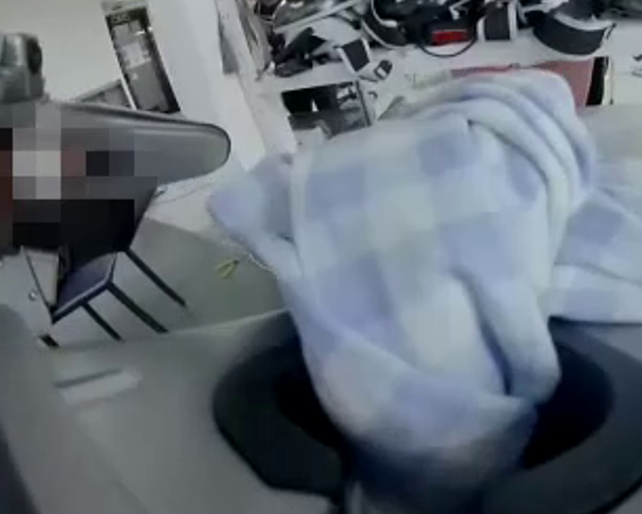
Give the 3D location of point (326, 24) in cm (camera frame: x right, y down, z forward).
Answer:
(-2.8, -56.4, 67.2)

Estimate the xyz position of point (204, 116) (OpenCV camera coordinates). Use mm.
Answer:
(-393, -411, 986)

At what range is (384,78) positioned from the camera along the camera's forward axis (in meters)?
0.59

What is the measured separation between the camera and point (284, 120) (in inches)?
42.39

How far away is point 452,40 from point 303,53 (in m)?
0.38

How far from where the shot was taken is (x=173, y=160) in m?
0.16

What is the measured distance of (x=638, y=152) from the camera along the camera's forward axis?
53.6cm

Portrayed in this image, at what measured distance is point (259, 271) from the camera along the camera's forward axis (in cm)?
149.3

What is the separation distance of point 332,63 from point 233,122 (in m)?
0.42

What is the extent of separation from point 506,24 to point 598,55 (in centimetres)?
18.5

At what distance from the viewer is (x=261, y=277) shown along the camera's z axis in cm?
146.5

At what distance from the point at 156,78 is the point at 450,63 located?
5505 mm

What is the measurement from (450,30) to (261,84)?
0.59 m

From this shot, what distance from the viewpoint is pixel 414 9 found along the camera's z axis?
53.2 cm

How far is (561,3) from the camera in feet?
1.19

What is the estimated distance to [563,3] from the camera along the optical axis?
0.36m

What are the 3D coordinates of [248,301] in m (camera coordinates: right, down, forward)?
(-0.291, 0.180, 1.408)
